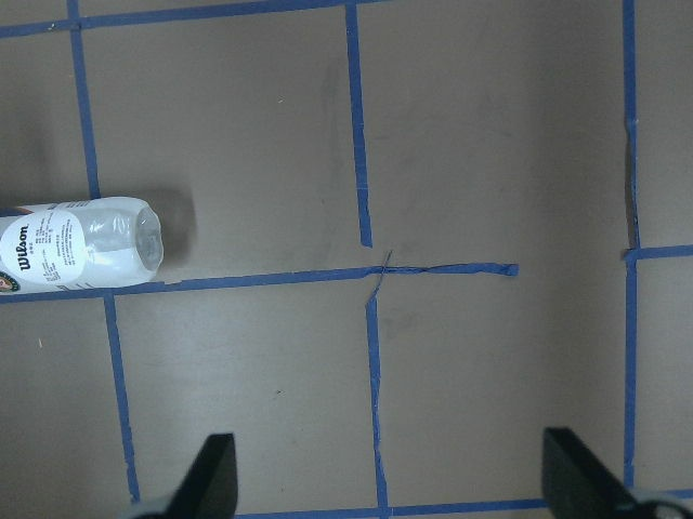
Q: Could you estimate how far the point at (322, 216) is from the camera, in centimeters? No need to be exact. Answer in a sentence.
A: The distance from the camera to the point at (322, 216) comes out to 46 cm.
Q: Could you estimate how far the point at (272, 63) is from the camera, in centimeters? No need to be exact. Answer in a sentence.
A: The distance from the camera to the point at (272, 63) comes out to 44 cm.
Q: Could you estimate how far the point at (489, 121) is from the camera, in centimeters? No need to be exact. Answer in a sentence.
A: The distance from the camera to the point at (489, 121) comes out to 44 cm.
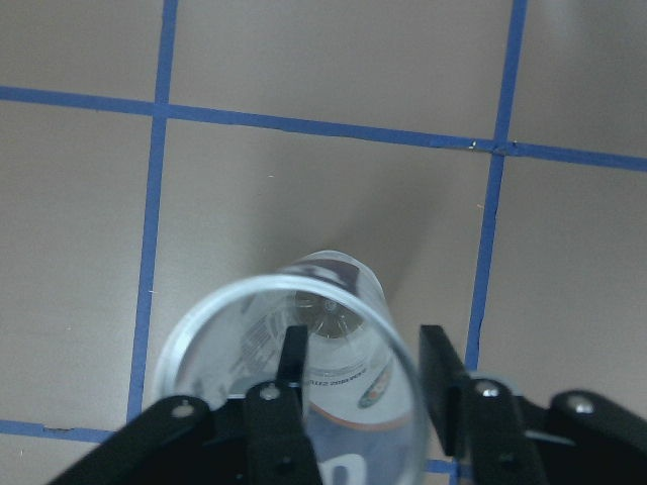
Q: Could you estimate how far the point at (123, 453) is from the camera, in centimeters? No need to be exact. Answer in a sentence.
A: The distance from the camera to the point at (123, 453) comes out to 10 cm.
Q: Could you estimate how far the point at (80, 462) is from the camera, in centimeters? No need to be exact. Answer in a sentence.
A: The distance from the camera to the point at (80, 462) comes out to 9 cm.
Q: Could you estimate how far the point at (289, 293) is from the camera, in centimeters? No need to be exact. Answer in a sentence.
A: The distance from the camera to the point at (289, 293) comes out to 30 cm.
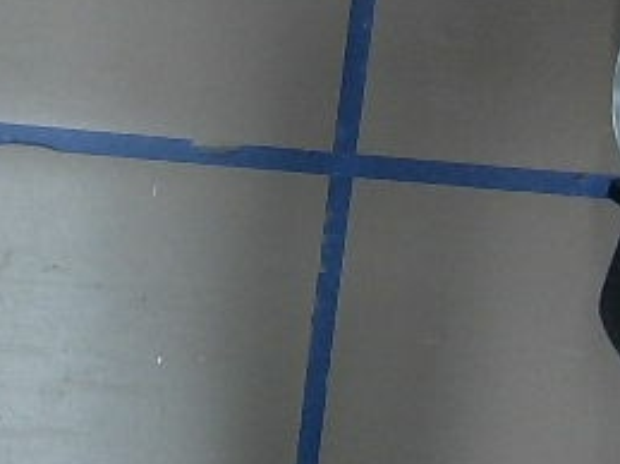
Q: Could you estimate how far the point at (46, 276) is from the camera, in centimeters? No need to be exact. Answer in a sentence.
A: The distance from the camera to the point at (46, 276) comes out to 46 cm.
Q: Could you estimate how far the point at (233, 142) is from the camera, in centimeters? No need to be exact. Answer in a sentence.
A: The distance from the camera to the point at (233, 142) comes out to 46 cm.
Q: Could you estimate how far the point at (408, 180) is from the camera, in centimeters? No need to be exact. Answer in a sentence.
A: The distance from the camera to the point at (408, 180) comes out to 48 cm.
